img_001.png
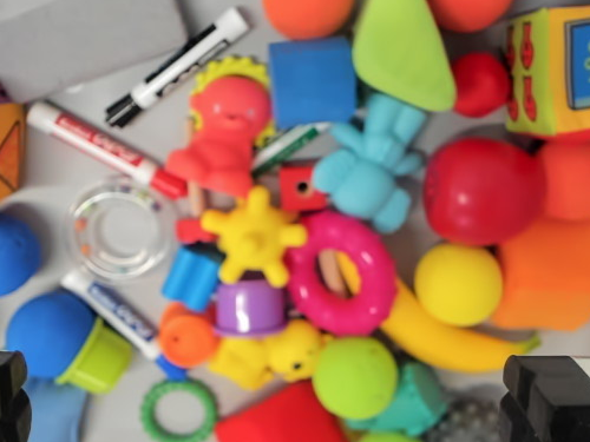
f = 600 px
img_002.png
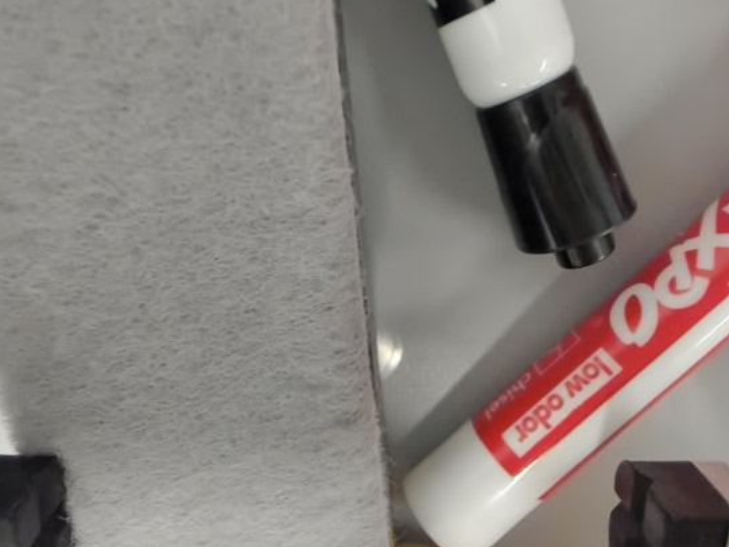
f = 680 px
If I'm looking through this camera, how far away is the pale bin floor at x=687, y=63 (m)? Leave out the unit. 0.112
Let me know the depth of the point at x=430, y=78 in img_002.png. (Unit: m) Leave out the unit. 0.112
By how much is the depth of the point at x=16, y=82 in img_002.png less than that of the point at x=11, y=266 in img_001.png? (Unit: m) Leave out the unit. 0.335
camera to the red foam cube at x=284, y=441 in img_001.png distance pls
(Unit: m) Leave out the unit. 0.460
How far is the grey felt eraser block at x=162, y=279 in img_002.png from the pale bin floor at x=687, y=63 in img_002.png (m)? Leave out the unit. 0.089
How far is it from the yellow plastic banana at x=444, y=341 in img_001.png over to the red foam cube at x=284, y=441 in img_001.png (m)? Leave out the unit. 0.143
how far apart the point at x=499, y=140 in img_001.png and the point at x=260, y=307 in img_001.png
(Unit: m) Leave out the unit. 0.202
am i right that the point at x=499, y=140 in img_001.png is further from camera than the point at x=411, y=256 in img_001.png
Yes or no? No
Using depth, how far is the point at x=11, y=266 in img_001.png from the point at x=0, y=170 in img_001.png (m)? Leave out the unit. 0.068
